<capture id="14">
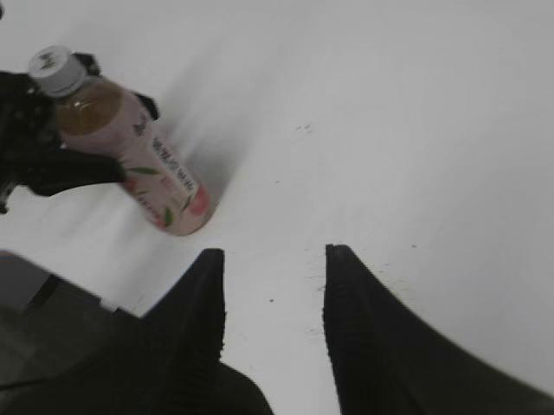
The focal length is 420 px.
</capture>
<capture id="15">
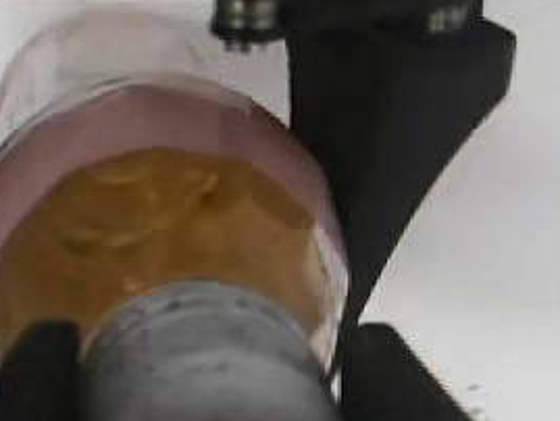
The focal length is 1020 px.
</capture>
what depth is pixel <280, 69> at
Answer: About 32.1 cm from the camera.
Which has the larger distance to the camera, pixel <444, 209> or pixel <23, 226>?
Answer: Probably pixel <444, 209>.
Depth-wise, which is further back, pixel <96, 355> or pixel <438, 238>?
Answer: Pixel <438, 238> is more distant.
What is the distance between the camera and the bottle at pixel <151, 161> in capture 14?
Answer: Estimated at 35.6 cm.
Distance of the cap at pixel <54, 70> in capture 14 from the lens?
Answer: About 28.0 cm from the camera.
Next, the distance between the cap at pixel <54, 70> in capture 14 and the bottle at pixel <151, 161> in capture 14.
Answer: Looks like 10.2 cm.
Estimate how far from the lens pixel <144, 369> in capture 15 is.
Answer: Around 10.5 cm.
